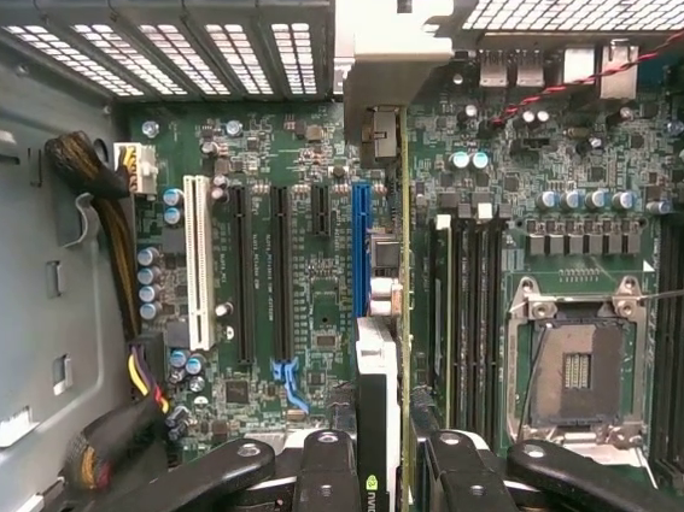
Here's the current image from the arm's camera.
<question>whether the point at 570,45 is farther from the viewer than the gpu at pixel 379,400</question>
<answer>yes</answer>
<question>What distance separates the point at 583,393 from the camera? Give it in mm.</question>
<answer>252 millimeters</answer>
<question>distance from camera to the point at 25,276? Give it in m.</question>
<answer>0.170 meters</answer>
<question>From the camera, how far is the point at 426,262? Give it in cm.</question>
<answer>24.7 centimeters</answer>
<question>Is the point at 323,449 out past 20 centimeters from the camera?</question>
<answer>no</answer>
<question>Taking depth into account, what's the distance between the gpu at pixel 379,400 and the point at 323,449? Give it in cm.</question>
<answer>2.5 centimeters</answer>
